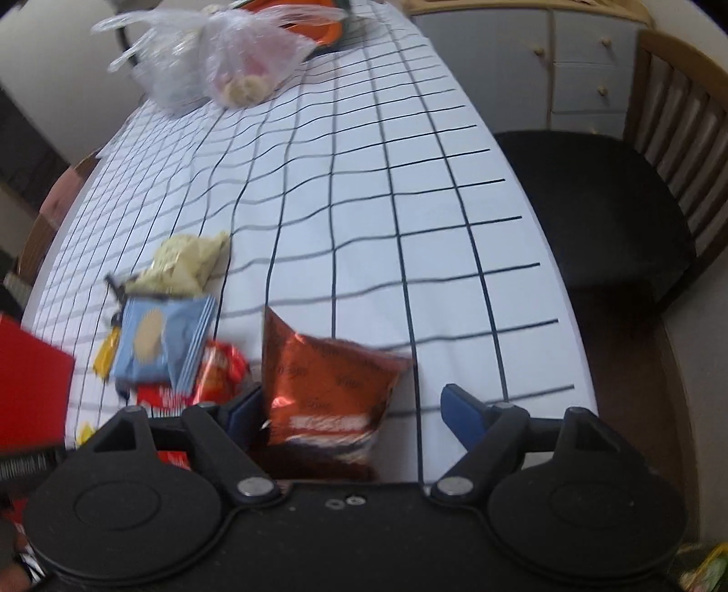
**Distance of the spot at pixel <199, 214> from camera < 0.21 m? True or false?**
False.

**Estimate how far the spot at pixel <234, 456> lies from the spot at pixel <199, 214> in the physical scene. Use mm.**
306 mm.

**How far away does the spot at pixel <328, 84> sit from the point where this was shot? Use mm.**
367 mm.

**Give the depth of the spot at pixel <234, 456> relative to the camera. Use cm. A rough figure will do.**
7 cm.

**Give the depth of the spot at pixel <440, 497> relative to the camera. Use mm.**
54 mm.

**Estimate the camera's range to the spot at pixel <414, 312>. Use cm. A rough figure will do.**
19 cm.

